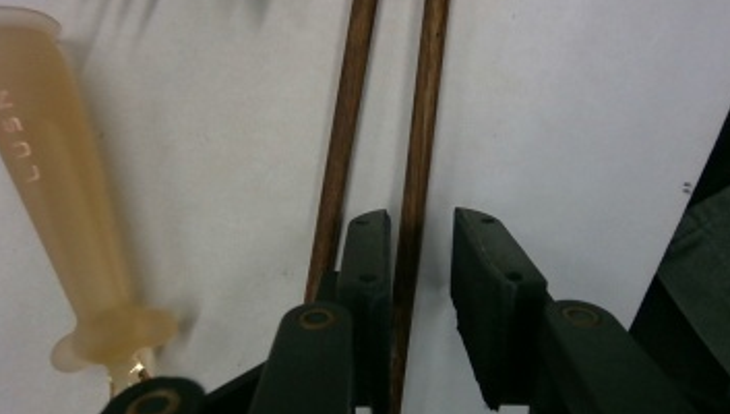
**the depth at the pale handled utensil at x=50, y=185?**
Looks like 102 mm.

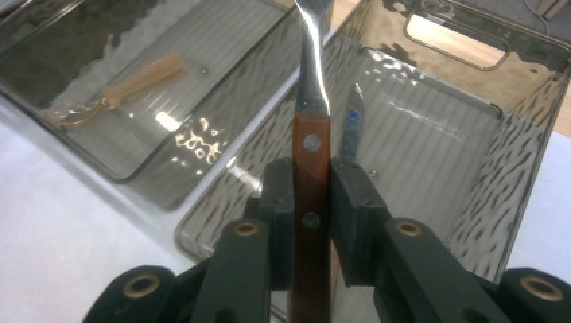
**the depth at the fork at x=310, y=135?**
Looks like 87 mm.

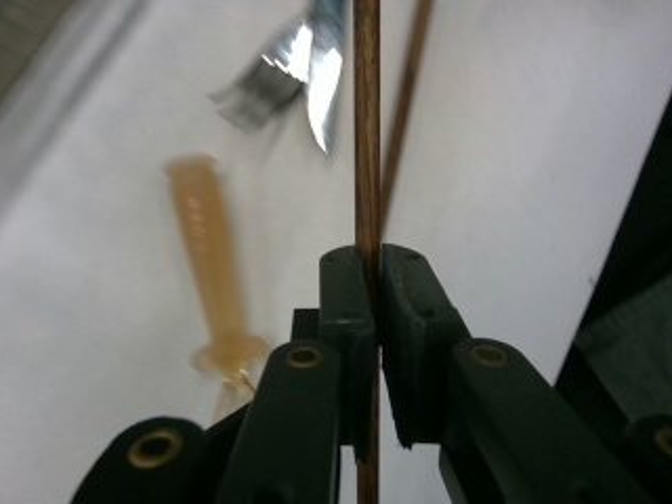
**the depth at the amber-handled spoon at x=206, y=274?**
Looks like 167 mm.

